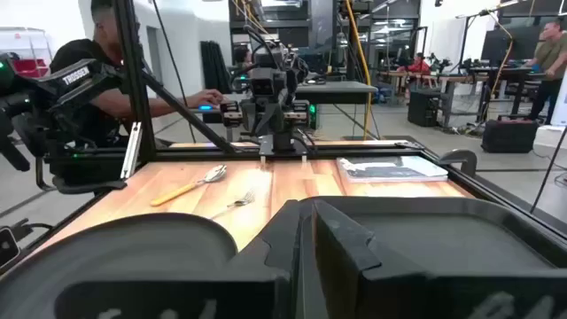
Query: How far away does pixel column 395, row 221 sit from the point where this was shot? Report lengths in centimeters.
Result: I'd estimate 46.8cm.
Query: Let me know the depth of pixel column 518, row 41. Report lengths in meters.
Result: Somewhere near 3.735m.
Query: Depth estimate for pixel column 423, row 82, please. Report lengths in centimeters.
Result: That's 472.9cm.
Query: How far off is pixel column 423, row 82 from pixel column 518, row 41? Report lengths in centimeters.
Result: That's roughly 128.4cm.
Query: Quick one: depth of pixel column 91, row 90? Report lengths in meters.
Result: Around 0.679m.
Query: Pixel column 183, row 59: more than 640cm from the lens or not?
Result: No
